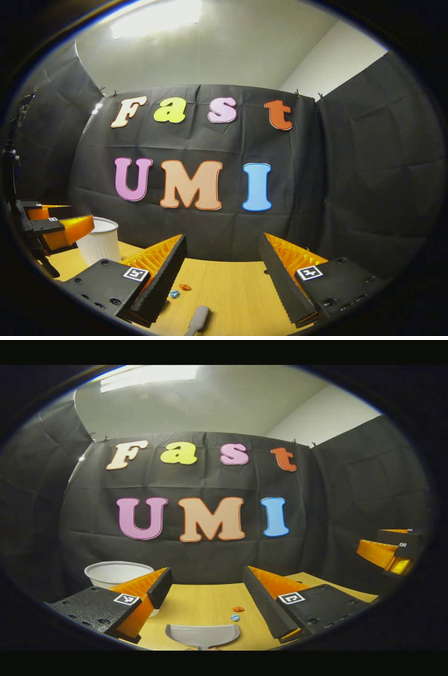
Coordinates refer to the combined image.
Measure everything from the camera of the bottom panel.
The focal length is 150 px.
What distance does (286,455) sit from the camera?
118.1 cm

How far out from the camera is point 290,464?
116.6 cm

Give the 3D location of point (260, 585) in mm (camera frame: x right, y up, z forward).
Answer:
(31, -70, 101)

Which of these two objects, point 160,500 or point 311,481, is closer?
point 160,500

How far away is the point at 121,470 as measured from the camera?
2.725 ft

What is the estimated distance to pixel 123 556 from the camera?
2.326 ft

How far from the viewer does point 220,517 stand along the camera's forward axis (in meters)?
0.91

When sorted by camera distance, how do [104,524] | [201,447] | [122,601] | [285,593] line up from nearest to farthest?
1. [122,601]
2. [285,593]
3. [104,524]
4. [201,447]

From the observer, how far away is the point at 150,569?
1.690ft

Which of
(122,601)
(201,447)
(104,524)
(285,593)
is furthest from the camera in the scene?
(201,447)

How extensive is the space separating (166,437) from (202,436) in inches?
11.55

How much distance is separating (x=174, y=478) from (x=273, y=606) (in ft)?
3.13

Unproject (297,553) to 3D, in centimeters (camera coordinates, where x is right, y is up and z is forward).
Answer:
(57.5, -39.4, 98.7)

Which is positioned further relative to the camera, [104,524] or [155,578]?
[104,524]

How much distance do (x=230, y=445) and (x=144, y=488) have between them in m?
0.75

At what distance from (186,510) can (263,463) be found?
28.15 inches

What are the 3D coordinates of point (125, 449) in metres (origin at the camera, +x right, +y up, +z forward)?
(-0.755, 0.531, 0.878)

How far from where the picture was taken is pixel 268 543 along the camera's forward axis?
94.9cm

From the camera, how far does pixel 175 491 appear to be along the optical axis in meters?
0.89

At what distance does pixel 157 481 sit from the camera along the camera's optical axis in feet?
2.88

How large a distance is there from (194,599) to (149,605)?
2.307ft

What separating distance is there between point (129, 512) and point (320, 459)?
69.40 inches

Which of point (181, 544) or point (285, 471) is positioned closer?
point (181, 544)
